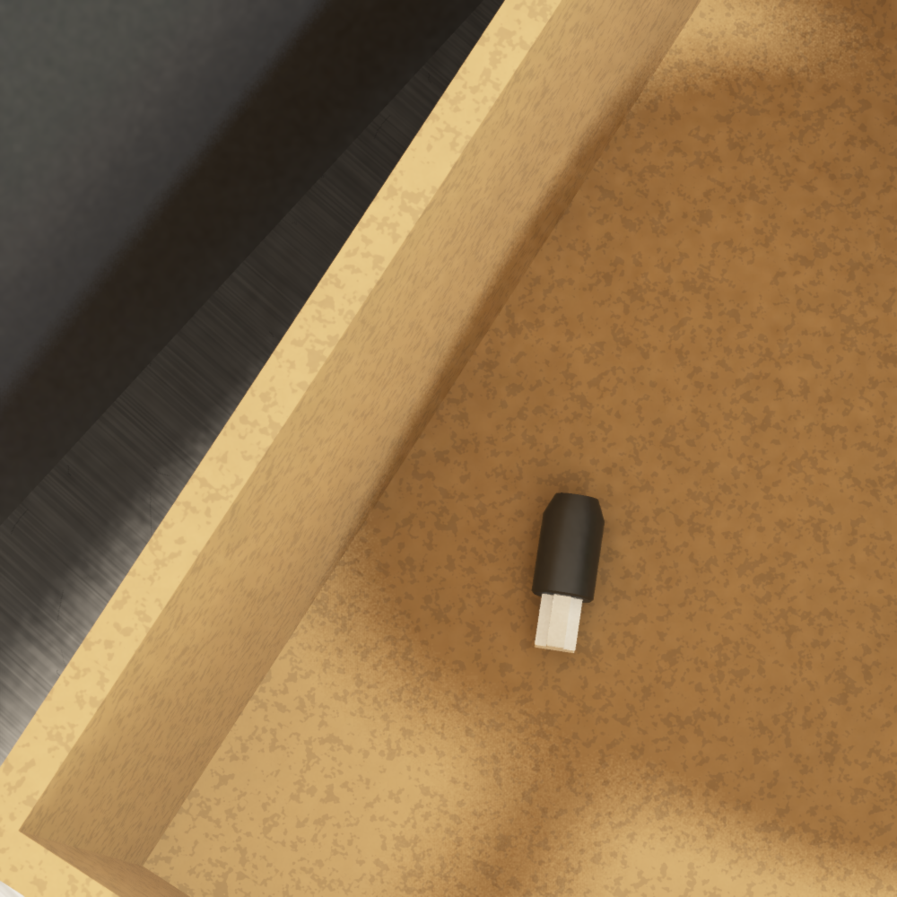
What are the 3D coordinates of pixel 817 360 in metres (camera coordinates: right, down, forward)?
(0.108, -0.026, 0.805)

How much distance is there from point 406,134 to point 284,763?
0.191 m

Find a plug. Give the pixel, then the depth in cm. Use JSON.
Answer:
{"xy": [566, 567], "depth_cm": 78.0}

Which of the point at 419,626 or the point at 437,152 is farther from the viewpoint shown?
the point at 419,626

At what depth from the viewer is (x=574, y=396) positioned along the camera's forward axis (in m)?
0.804

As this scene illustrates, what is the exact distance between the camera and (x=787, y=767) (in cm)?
78.3

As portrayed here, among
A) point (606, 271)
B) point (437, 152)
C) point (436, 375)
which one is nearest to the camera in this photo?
point (437, 152)

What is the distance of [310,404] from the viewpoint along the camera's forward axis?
0.599 m

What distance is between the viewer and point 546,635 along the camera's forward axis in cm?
78.0

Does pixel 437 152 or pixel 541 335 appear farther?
pixel 541 335

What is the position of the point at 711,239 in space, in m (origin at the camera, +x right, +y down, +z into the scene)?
(0.078, -0.062, 0.812)

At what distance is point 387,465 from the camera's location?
771mm

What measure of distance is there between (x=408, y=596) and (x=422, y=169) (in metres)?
0.226

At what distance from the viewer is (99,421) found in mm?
807

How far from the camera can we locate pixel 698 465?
2.623 ft

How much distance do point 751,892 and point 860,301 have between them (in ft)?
0.576

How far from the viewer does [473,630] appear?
0.791 meters

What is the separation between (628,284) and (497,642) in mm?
113
